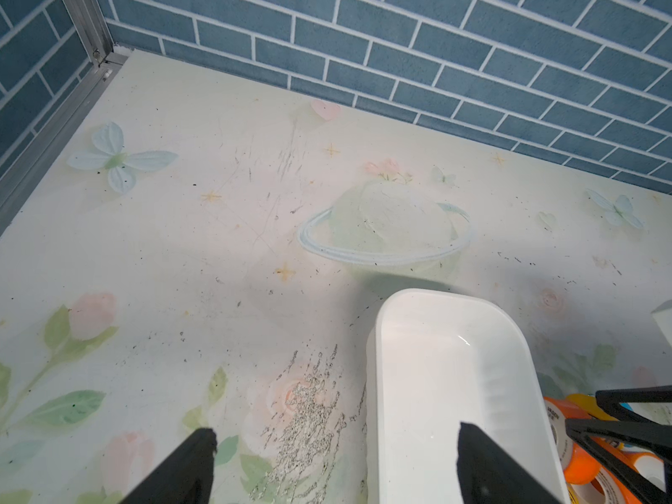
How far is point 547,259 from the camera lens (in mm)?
458

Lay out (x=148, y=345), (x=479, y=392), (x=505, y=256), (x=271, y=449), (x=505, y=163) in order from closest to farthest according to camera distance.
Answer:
(x=271, y=449) → (x=148, y=345) → (x=479, y=392) → (x=505, y=256) → (x=505, y=163)

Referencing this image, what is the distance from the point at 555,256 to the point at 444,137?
0.903ft

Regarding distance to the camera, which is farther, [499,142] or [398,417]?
[499,142]

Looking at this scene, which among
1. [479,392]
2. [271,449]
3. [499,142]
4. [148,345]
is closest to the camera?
[271,449]

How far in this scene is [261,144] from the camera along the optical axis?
1.443ft

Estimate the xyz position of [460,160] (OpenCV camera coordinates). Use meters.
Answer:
(0.229, -0.157, 0.532)

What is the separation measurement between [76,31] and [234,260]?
0.448m

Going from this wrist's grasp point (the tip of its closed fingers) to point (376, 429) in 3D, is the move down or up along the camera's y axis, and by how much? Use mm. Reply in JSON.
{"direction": "down", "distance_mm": 87}

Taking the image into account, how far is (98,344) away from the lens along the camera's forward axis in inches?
10.49

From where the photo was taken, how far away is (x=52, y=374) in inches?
9.73

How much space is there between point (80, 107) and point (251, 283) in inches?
14.18

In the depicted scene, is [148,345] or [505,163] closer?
[148,345]

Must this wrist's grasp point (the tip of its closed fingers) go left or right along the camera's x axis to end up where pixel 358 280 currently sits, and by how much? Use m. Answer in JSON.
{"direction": "right", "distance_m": 0.028}

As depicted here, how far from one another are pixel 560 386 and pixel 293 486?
34.2 cm

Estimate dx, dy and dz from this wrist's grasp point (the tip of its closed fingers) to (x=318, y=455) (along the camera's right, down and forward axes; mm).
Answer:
(-16, 126, 167)

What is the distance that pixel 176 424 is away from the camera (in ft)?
0.814

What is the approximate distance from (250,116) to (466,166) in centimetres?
38.7

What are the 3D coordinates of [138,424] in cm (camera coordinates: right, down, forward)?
(-17.6, 14.3, 24.2)

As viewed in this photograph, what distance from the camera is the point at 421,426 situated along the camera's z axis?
288 mm

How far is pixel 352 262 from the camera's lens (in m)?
0.371

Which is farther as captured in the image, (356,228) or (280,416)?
(356,228)

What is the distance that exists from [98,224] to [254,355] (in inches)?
9.08

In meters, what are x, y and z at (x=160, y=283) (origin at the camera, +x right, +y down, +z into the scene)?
(-0.192, 0.033, 0.306)

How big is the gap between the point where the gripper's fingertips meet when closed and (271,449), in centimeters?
20.8

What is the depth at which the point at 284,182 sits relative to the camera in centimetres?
41.3

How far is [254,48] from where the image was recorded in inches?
19.55
